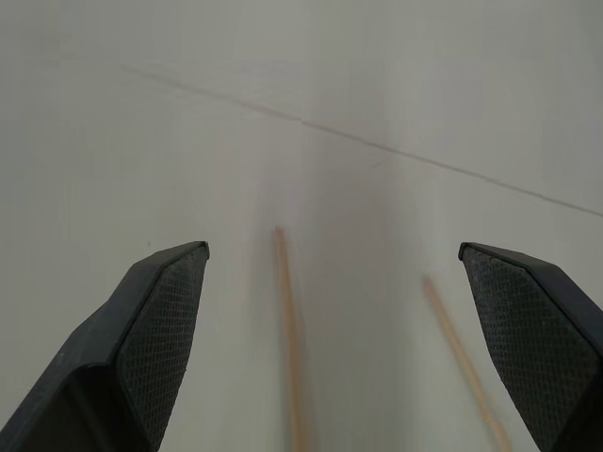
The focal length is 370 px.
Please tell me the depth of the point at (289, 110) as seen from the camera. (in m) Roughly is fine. 0.25 m
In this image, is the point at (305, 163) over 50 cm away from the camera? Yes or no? No
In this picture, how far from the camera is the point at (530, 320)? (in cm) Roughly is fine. 7 cm
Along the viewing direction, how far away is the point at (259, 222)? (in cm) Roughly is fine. 22 cm
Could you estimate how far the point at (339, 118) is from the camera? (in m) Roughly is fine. 0.26 m
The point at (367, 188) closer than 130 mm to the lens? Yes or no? No
